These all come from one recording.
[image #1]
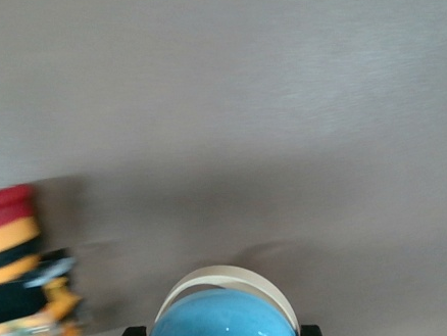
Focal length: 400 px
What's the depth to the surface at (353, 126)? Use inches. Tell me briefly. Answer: 6.7 inches from the camera.
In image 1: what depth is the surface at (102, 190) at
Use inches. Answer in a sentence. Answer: I'd estimate 7.3 inches.
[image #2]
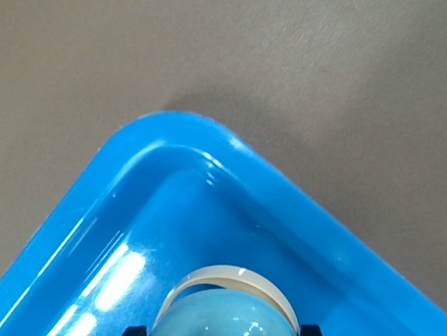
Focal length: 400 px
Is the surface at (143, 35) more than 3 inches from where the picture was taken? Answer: yes
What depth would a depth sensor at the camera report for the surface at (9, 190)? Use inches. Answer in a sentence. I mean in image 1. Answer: I'd say 6.6 inches.
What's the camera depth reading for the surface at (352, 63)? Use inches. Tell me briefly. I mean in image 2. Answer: Close to 7.0 inches.
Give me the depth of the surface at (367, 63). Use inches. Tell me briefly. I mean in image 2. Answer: 7.0 inches or so.
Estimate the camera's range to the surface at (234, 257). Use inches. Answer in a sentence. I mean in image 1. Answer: That's 7.1 inches.
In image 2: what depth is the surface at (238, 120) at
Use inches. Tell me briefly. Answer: Around 7.3 inches.
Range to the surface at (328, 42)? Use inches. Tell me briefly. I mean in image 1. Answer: About 6.6 inches.
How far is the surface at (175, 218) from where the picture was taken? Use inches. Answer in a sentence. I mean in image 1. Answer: Its depth is about 7.2 inches.
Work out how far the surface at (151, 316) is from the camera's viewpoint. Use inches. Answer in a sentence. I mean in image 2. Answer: It's about 7.5 inches away.
